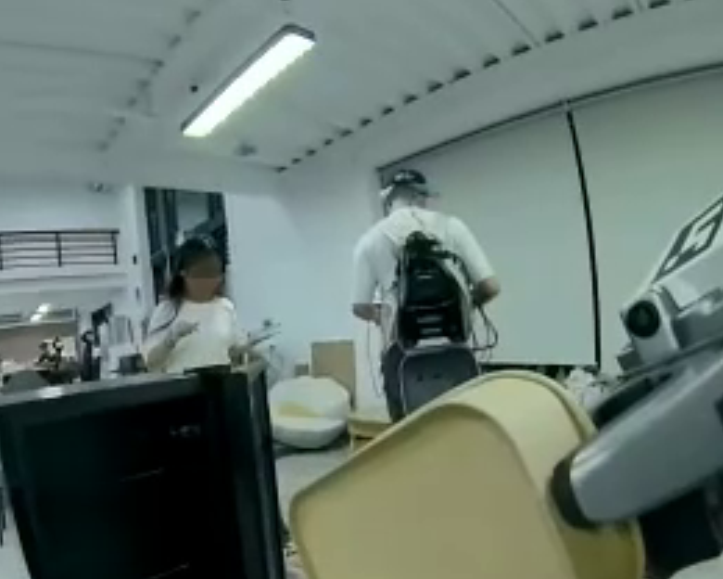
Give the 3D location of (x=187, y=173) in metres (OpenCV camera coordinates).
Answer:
(-1.658, -1.208, 3.980)

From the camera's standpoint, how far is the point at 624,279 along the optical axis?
298.4 cm

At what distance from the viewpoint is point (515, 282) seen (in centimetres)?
346.4

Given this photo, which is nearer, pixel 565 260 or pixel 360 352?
pixel 565 260

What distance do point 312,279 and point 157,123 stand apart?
7.026 ft

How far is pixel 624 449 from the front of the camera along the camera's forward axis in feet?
0.37

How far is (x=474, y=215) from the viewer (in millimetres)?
3670

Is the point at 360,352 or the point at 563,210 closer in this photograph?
the point at 563,210

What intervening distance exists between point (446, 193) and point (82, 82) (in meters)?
2.95

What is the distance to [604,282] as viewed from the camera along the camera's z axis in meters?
3.06

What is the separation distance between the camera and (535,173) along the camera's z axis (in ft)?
11.03

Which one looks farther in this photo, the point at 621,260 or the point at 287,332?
the point at 287,332

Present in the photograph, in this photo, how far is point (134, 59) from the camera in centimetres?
242.2

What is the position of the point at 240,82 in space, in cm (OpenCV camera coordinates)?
(-65.5, -125.3, 239.9)

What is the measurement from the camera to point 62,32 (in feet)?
6.34

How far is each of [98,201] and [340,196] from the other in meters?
3.15

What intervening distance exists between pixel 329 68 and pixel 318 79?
0.486 ft

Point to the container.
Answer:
(457, 516)
